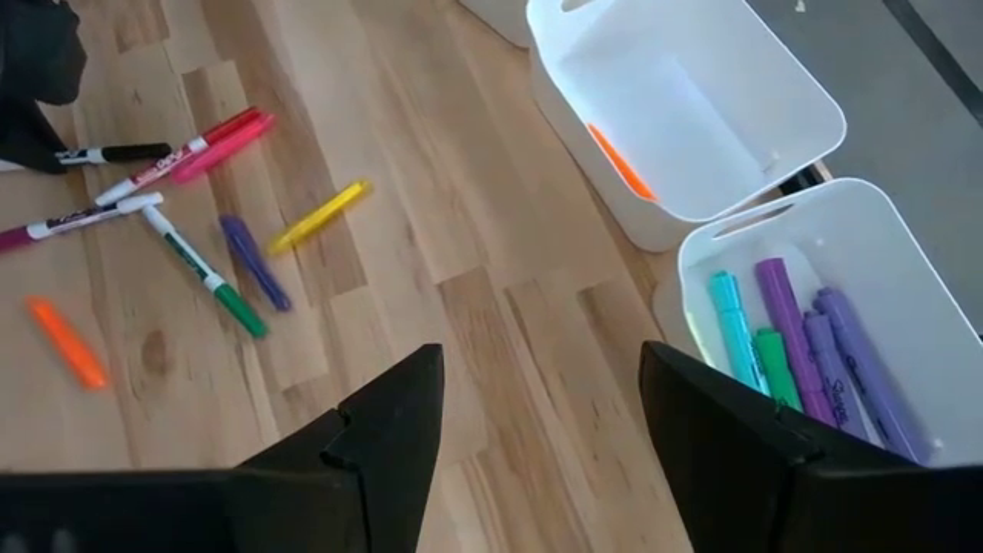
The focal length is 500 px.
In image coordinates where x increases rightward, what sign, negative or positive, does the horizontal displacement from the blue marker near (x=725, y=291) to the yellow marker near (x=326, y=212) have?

negative

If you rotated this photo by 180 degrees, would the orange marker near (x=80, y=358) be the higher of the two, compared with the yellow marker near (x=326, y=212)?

yes

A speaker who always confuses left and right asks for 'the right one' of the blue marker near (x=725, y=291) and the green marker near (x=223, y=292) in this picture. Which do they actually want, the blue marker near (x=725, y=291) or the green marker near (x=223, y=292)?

the green marker

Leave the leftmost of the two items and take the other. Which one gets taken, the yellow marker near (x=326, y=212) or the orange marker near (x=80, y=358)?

the yellow marker

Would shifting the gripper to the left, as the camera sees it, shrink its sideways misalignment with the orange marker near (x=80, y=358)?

yes

